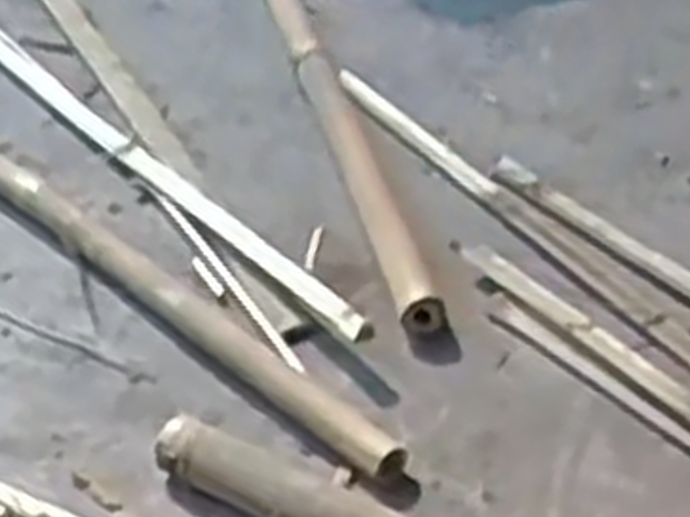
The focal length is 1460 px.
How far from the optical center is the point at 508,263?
1398 millimetres

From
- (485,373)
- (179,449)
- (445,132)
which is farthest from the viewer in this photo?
(445,132)

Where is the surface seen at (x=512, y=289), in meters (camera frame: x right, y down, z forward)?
(0.157, 0.030, 1.367)

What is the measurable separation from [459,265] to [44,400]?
410 millimetres

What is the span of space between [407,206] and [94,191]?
33.9 cm

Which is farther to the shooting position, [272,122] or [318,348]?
[272,122]

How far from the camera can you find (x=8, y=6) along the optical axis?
193.4cm

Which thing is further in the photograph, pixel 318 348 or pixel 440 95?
pixel 440 95

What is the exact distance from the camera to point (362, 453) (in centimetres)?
118.8

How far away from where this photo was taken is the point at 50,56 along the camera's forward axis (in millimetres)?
1803

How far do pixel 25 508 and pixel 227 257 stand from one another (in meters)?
0.349

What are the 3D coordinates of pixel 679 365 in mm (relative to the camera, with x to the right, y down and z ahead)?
(298, 96, 1291)

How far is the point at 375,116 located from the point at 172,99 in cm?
23.3

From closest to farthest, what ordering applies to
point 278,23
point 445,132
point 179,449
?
point 179,449, point 445,132, point 278,23

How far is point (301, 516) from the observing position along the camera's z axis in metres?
1.098

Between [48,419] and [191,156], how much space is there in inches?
16.80

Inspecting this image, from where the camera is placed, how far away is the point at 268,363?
4.162 ft

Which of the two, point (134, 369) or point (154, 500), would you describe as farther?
point (134, 369)

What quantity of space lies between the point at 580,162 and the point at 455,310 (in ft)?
1.065

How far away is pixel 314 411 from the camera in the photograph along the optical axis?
1.218 metres

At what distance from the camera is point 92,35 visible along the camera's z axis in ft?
5.978

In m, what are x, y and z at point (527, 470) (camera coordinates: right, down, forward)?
(0.149, 0.173, 1.185)

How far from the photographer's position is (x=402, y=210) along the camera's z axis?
1.455 m
